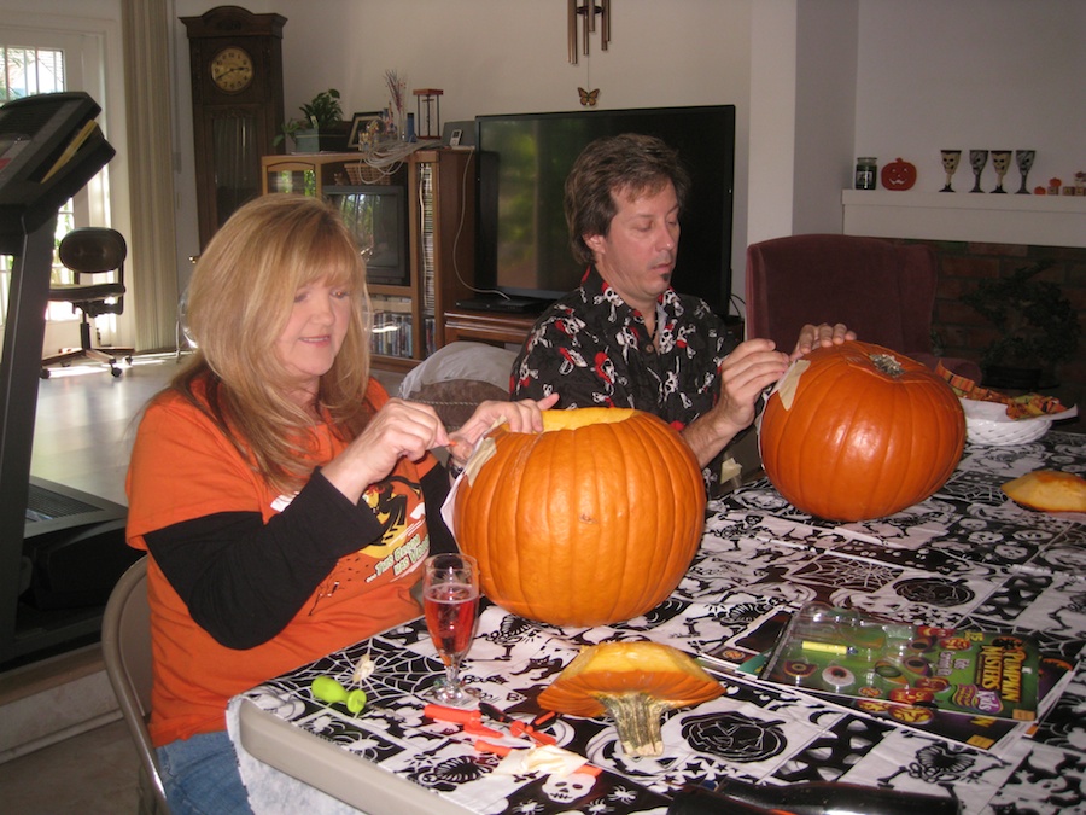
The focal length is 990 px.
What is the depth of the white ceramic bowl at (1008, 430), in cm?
192.5
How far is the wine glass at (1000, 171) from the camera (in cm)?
411.7
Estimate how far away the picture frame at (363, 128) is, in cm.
656.6
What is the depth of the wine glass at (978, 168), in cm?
416.8
